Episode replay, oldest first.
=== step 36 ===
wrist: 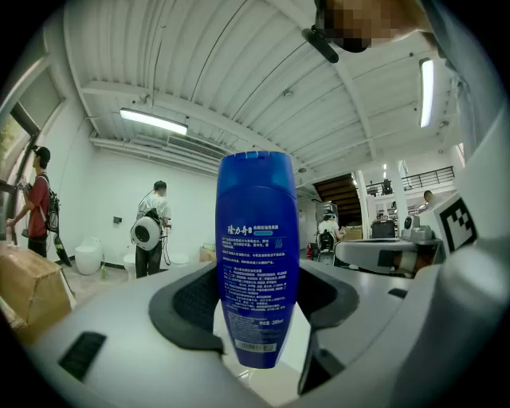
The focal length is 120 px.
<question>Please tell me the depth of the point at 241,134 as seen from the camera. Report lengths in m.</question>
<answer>about 1.90 metres</answer>
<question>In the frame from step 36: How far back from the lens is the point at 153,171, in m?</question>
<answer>about 2.26 metres</answer>
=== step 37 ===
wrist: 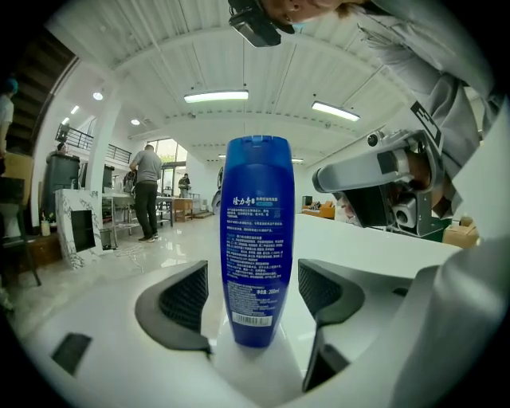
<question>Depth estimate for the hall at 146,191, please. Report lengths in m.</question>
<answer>about 1.54 metres</answer>
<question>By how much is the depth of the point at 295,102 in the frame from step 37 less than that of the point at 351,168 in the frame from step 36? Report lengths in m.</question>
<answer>0.43 metres</answer>
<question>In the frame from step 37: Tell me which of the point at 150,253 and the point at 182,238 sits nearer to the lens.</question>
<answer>the point at 150,253</answer>
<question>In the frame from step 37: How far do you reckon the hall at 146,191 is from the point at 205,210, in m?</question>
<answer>about 3.97 metres</answer>
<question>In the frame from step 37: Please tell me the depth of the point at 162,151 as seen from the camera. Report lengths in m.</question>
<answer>about 5.58 metres</answer>
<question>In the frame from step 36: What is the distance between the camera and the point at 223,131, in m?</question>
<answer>about 2.06 metres</answer>
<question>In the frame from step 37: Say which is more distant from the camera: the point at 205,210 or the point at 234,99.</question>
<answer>the point at 205,210</answer>
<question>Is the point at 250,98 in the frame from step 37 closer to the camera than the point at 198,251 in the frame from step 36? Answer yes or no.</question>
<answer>yes</answer>
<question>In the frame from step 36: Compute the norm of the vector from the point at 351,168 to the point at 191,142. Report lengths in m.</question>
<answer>about 3.75 metres</answer>
